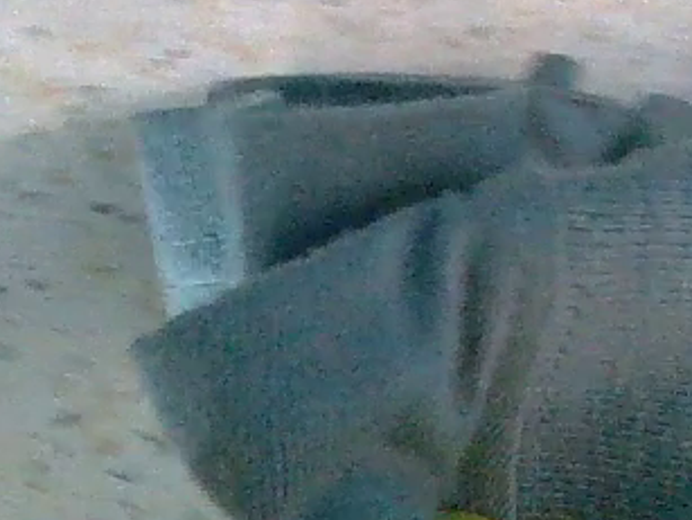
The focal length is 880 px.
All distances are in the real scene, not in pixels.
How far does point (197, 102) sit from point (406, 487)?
0.079 meters

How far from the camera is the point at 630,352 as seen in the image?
0.094 meters

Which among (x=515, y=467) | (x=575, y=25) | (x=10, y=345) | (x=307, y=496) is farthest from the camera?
(x=575, y=25)

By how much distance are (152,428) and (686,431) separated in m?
0.079

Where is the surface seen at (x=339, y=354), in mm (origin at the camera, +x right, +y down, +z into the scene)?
(-1, 8, 78)

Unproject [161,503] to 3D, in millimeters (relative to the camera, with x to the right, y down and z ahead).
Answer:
(-28, 37, 138)

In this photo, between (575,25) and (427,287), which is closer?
(427,287)

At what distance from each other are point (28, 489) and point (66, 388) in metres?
0.015

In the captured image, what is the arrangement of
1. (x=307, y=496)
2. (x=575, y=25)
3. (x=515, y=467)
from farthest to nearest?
(x=575, y=25), (x=515, y=467), (x=307, y=496)

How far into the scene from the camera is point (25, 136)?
123 millimetres

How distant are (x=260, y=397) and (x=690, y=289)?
0.048 metres

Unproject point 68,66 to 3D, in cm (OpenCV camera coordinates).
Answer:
(-3.9, -2.7, 12.5)

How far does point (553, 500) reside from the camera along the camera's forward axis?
0.097 meters

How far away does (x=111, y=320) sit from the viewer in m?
0.131

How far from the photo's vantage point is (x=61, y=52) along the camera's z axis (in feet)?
0.409

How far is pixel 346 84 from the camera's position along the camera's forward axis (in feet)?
0.493

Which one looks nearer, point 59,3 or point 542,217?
point 542,217

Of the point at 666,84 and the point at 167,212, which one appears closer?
the point at 167,212

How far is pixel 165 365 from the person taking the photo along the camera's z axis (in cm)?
7.5

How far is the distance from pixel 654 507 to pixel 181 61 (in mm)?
92

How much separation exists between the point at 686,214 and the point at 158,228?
73 millimetres

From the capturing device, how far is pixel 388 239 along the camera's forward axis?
85 millimetres

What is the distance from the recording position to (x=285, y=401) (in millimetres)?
75
